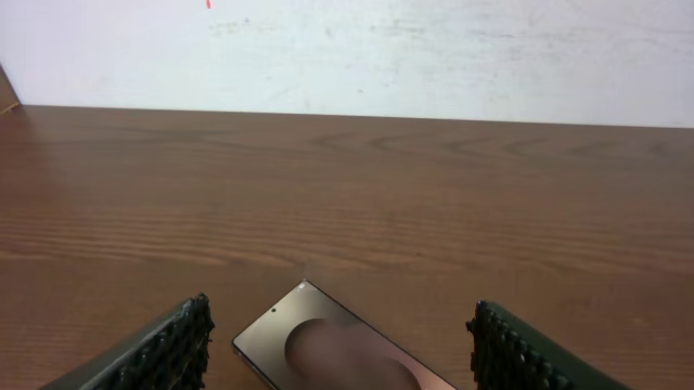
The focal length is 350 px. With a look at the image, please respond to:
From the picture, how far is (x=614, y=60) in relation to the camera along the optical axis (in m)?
0.558

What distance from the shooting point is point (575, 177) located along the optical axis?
472mm

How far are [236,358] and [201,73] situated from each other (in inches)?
18.57

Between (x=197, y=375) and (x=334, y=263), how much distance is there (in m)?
0.239

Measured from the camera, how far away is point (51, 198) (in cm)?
38.6

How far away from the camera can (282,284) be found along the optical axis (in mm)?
303

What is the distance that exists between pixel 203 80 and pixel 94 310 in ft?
1.341

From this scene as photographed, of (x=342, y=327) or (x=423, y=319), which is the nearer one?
(x=342, y=327)

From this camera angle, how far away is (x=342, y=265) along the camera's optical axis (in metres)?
0.324

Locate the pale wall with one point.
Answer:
[435,54]

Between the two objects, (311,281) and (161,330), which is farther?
(311,281)

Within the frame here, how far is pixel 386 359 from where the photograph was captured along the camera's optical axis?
24.3 cm

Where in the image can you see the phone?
[324, 352]

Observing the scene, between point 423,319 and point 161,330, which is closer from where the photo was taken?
point 161,330

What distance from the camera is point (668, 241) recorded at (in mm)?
372

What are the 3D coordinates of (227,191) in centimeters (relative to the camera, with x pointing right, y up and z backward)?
(-14.3, 0.5, -41.2)

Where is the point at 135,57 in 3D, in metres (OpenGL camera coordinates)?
(-0.339, 0.217, -0.550)

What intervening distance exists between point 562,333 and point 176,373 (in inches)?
11.53

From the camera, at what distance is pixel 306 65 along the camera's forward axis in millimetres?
559
